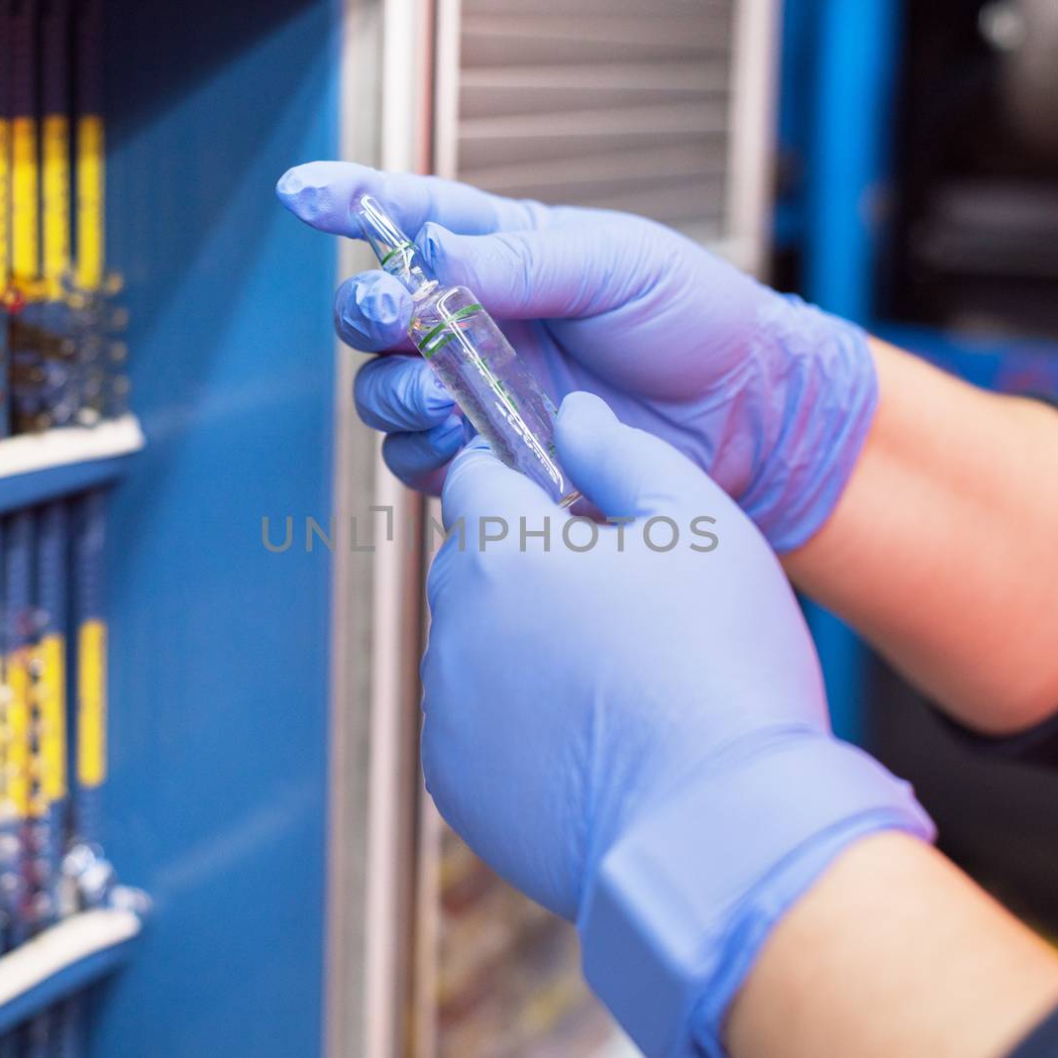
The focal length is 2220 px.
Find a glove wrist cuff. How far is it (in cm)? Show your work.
Location: (808, 423)
Opposite edges: (787, 553), (831, 315)
Span in the image = sqrt((831 - 787)^2 + (553 - 315)^2) = 242 px
True span ≈ 8.0 cm
Depth = focal length * true span / span in the image = 2220 * 8.0 / 242 = 73.4 cm
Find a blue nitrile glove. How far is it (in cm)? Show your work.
Location: (605, 338)
Opposite edges: (277, 190), (867, 428)
Span in the image = sqrt((867 - 277)^2 + (428 - 190)^2) = 636 px
True span ≈ 19.8 cm
Depth = focal length * true span / span in the image = 2220 * 19.8 / 636 = 69.1 cm
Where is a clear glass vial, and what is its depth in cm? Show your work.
Location: (471, 360)
Opposite edges: (360, 195), (573, 502)
Span in the image = sqrt((573 - 360)^2 + (502 - 195)^2) = 374 px
True span ≈ 10.6 cm
Depth = focal length * true span / span in the image = 2220 * 10.6 / 374 = 62.9 cm
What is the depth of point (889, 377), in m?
0.754
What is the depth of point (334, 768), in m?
0.780
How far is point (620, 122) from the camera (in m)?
0.929
